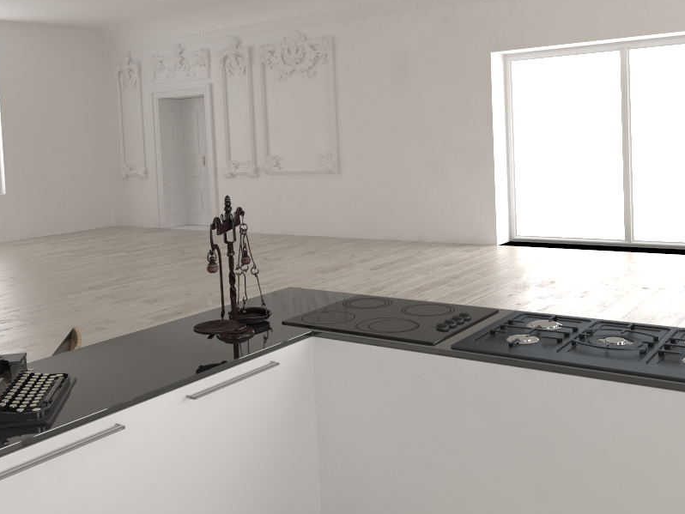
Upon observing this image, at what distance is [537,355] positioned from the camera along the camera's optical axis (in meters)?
2.26

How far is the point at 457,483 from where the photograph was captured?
243cm

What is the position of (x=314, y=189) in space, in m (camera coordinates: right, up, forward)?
(-0.44, 1.08, 11.97)

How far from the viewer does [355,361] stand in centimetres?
258

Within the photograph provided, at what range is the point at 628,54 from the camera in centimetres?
932

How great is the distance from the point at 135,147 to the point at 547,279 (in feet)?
30.0

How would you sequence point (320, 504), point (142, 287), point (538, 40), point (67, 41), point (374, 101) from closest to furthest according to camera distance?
point (320, 504), point (142, 287), point (538, 40), point (374, 101), point (67, 41)

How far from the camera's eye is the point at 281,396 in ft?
8.41

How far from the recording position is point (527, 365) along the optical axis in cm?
223

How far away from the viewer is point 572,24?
923 cm

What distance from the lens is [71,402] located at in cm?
205

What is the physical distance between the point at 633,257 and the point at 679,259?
1.59 feet

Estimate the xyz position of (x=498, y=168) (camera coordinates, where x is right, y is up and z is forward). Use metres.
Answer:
(2.11, 1.20, 10.25)

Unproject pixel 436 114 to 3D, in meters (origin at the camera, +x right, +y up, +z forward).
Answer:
(1.32, 2.00, 10.52)

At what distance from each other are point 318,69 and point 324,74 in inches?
5.1

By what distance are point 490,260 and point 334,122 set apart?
368cm

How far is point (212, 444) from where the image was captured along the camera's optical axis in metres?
2.31

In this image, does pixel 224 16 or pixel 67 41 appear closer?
pixel 224 16

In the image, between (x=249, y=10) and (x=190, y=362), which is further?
(x=249, y=10)

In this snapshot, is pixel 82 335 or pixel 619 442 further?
pixel 82 335

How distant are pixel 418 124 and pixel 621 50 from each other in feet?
9.39

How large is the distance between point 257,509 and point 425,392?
65cm

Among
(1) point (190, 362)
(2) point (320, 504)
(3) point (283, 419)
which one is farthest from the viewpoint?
(2) point (320, 504)
